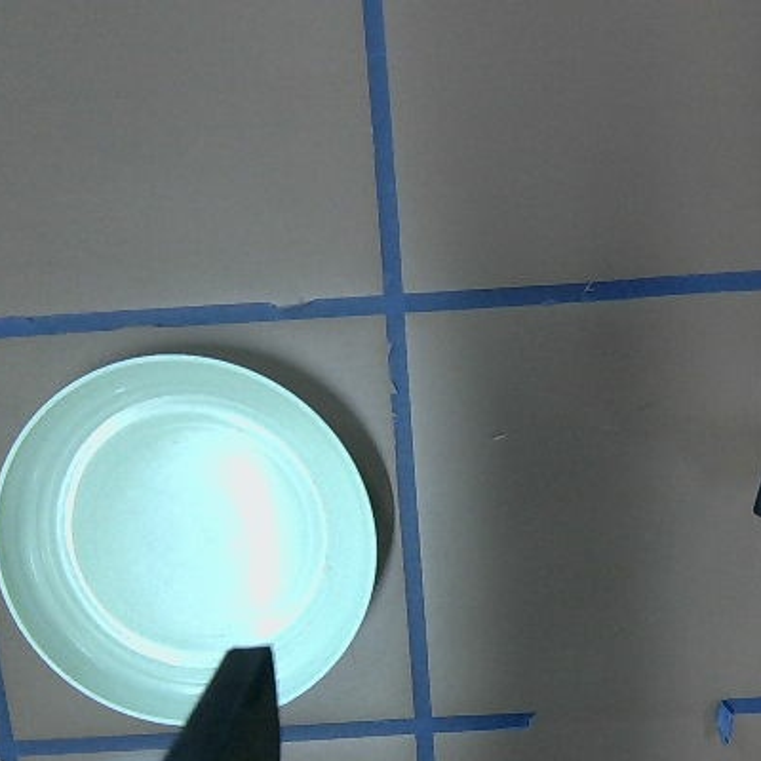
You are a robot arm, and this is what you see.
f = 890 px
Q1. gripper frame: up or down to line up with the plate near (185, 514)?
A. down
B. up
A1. A

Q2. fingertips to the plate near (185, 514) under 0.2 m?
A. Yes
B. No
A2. B

